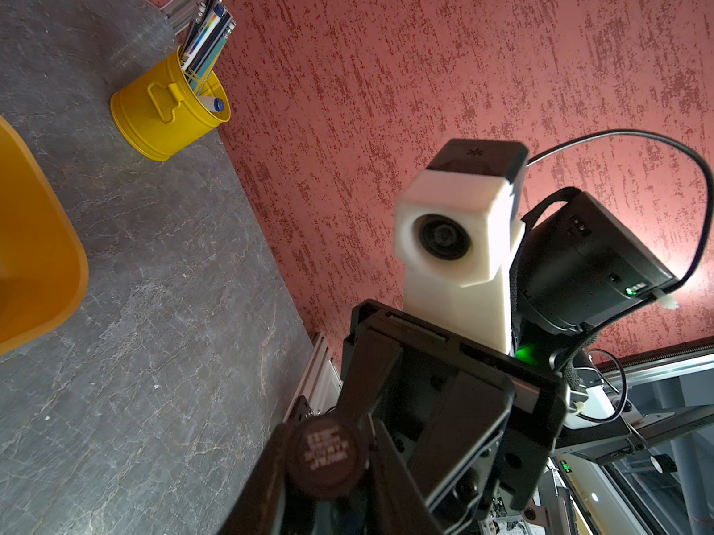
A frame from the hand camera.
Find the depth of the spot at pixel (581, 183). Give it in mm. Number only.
637
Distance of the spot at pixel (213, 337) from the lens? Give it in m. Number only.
0.402
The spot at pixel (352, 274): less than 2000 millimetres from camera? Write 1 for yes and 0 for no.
1
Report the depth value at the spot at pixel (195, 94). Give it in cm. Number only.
35.6
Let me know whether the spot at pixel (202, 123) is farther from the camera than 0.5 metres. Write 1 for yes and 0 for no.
0
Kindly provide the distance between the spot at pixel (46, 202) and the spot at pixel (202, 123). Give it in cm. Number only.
21.9
